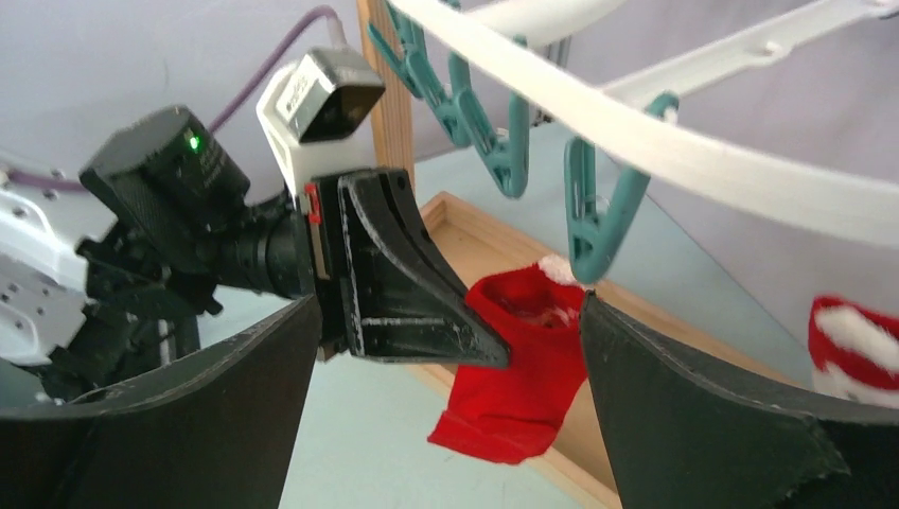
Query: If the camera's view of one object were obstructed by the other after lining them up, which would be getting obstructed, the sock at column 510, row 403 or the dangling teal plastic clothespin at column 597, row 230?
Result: the sock
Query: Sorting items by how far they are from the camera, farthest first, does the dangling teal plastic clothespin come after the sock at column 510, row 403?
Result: yes
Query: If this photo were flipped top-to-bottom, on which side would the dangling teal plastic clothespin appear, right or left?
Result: right
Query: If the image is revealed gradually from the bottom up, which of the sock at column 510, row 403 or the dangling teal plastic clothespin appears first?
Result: the sock
